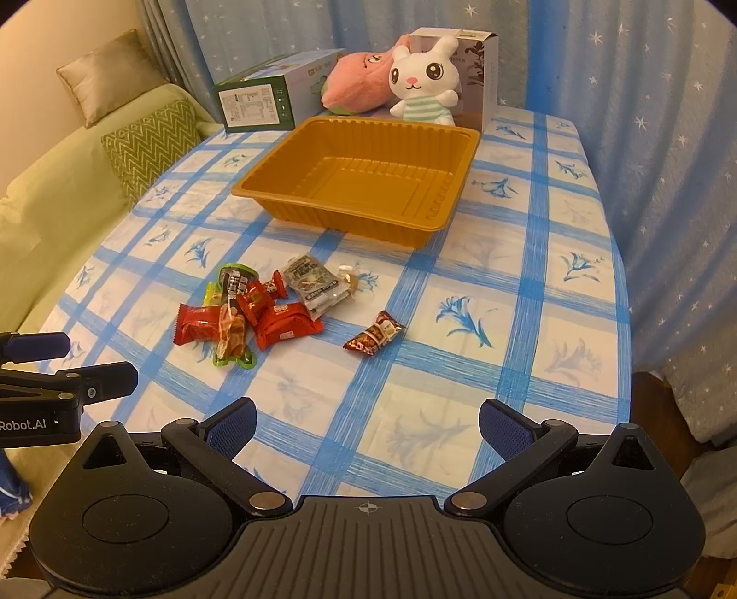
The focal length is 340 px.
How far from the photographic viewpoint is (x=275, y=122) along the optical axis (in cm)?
61.6

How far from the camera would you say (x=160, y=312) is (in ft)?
1.244

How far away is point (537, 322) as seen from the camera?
1.008 ft

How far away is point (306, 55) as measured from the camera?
25.15 inches

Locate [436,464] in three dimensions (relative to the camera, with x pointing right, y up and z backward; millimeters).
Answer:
(53, -112, -247)

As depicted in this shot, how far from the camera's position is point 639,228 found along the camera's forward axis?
1.966 feet

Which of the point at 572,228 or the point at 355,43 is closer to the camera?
the point at 572,228

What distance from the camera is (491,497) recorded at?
0.188ft

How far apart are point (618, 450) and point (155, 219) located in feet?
2.157

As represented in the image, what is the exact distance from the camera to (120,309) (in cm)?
39.3

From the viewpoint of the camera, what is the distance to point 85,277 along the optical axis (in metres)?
0.449

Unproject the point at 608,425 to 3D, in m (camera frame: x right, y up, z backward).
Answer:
(0.209, -0.092, -0.235)

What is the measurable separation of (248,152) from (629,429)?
0.695m

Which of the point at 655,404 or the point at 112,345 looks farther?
the point at 655,404

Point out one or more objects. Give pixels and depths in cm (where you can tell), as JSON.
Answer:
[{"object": "empty orange plastic tray", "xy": [453, 177]}, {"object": "box", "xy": [479, 68], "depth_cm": 44.0}]

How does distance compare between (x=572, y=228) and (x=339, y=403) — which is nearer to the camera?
(x=339, y=403)

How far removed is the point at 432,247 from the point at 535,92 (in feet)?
1.839

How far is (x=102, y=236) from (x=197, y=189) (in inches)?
40.14
